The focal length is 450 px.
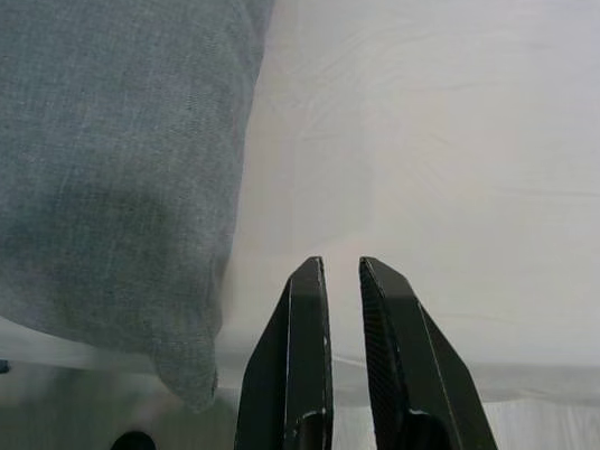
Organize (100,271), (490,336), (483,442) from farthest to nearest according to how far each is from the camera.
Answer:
(490,336) > (100,271) > (483,442)

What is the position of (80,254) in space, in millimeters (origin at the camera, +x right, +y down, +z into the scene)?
(-82, 11, 169)

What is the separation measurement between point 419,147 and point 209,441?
56.9 cm

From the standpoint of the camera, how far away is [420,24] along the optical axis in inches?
12.01

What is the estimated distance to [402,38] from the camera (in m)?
0.301

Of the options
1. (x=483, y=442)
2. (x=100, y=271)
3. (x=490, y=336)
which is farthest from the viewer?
(x=490, y=336)

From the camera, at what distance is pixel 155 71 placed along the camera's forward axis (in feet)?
0.631

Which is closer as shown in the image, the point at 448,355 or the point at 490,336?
the point at 448,355

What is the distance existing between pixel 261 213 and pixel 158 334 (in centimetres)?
11.2

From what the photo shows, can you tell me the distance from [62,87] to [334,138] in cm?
15.3

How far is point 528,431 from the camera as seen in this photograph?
2.220 ft

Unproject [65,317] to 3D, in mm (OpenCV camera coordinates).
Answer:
(-89, 35, 173)

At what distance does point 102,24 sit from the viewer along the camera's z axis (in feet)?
0.637

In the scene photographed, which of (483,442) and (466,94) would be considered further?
(466,94)

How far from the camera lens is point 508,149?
0.276 m

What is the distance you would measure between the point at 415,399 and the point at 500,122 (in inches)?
10.10

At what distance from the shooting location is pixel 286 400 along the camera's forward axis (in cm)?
6.8

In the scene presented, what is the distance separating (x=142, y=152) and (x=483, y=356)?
207 mm

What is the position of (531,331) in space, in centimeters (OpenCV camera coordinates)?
(12.8, 5.9, 25.0)

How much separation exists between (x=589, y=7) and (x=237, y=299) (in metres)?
0.310

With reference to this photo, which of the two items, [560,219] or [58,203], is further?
[560,219]

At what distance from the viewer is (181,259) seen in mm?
177

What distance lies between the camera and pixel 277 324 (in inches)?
3.39
